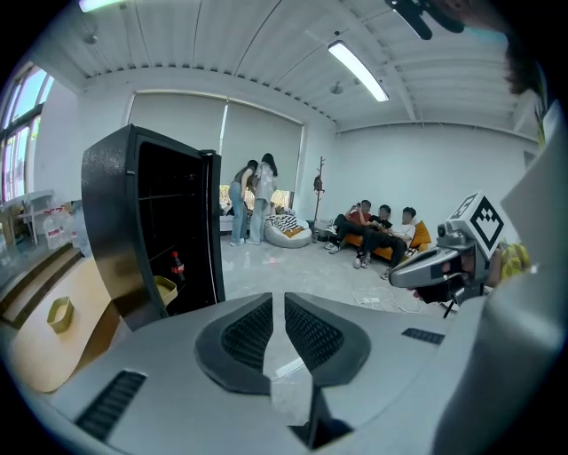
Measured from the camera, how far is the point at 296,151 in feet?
9.806

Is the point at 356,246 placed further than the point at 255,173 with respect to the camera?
Yes

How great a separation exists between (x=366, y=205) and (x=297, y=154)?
202.0 cm

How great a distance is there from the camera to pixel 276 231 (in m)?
2.314

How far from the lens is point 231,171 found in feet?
7.687

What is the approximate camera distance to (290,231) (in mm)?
2388

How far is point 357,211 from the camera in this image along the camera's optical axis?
8.741 feet

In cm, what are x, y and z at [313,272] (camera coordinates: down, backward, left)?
(56.6, -160.9, -37.9)

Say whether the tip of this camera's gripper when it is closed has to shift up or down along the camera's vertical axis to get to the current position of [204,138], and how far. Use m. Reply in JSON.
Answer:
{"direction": "up", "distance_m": 1.644}

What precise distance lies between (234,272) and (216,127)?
2496 mm

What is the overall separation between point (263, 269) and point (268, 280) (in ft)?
0.694

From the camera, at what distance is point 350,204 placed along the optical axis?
10.120 feet

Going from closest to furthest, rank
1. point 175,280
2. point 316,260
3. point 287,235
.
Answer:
point 175,280, point 316,260, point 287,235

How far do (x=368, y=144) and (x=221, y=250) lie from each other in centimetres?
386.0

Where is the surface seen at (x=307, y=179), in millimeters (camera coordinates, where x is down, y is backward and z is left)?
(-1190, -3150, -589)

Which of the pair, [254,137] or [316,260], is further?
[254,137]

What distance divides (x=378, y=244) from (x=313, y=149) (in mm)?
2618

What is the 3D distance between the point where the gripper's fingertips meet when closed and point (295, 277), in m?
1.453

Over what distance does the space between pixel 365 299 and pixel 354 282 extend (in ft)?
1.034

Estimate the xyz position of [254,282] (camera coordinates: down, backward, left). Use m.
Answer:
(0.563, -1.301, 0.300)

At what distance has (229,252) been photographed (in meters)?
1.798

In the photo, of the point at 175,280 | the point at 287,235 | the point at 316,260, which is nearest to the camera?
the point at 175,280

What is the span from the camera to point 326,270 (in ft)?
5.471

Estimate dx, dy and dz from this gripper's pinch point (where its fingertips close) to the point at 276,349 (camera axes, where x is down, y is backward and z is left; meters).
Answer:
(0.705, -0.547, 0.052)

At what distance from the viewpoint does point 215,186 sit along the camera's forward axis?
53.1 centimetres

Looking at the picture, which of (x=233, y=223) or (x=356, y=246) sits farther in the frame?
(x=356, y=246)

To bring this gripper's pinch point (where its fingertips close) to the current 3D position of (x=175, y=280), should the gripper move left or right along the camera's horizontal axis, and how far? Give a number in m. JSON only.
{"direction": "left", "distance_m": 0.502}
